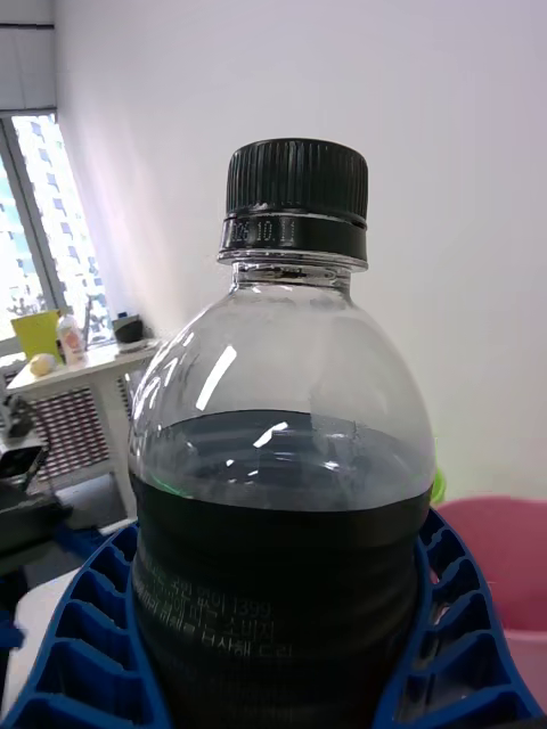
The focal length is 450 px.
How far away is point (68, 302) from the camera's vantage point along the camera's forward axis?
2713 millimetres

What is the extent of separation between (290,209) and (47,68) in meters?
2.862

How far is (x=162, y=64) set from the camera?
105.4cm

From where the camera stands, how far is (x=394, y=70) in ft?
1.643

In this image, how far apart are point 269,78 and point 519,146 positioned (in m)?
0.458

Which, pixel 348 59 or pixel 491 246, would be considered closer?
pixel 491 246

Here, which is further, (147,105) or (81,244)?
(81,244)

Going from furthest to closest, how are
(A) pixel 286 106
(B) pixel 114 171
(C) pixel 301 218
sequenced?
(B) pixel 114 171
(A) pixel 286 106
(C) pixel 301 218

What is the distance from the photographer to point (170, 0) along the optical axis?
3.077ft

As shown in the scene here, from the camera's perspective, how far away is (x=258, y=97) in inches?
29.59

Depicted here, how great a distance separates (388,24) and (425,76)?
8.4 cm

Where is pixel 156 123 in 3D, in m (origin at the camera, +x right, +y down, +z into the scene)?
(-0.298, -0.650, 1.180)

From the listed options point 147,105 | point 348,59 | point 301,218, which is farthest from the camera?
point 147,105

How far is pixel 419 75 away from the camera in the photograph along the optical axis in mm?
474

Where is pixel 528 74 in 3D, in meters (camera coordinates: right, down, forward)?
(0.225, -0.255, 0.385)

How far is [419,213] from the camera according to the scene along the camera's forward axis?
0.528 m

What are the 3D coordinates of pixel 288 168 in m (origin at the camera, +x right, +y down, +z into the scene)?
(0.004, -0.041, 0.091)

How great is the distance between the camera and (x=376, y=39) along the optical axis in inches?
20.04

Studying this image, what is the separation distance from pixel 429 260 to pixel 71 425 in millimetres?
2880

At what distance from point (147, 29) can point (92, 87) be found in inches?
28.80

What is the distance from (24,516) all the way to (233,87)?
781mm

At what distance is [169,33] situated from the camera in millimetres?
984
